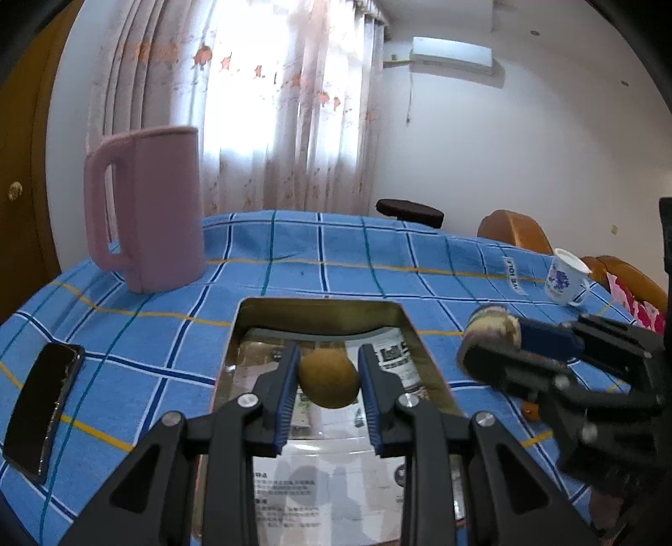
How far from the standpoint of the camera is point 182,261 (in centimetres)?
30.3

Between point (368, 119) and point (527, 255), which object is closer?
point (527, 255)

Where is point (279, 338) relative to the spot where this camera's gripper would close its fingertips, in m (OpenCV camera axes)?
(-0.046, 0.014, 0.107)

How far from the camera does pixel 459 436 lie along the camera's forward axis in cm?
6.2

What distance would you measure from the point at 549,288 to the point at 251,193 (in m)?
1.250

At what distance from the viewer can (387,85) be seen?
1.962 m

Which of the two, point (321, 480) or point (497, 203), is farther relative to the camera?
point (497, 203)

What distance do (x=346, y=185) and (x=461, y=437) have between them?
7.134 feet

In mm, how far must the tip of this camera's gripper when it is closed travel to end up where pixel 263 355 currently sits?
109

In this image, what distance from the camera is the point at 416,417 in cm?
6.8

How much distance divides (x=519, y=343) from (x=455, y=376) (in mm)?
130

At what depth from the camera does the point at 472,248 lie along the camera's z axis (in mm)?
432

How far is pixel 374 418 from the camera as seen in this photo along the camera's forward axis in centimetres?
7.5

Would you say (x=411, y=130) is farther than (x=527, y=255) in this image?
Yes

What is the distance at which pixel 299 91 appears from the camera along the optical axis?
107.9 centimetres

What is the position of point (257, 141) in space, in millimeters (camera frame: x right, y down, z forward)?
(-357, -730, 1099)

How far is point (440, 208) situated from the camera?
2.301 meters

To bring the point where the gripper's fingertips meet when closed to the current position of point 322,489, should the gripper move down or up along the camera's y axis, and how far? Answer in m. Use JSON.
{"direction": "down", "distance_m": 0.088}

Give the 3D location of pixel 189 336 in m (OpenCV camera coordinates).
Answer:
(-0.137, 0.048, 0.222)

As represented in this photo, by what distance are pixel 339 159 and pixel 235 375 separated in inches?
80.13

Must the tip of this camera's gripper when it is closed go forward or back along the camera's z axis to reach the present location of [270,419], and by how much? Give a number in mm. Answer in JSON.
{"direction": "back", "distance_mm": 59}

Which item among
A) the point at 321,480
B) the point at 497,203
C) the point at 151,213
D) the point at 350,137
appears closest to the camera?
the point at 321,480

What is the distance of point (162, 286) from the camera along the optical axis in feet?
0.947

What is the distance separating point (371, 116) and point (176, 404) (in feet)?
8.250

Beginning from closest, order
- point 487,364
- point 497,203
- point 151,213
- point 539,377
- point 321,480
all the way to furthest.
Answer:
point 539,377 < point 487,364 < point 321,480 < point 151,213 < point 497,203

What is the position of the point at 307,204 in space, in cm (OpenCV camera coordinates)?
(-14.1, -54.5, 162.1)

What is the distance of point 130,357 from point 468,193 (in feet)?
8.740
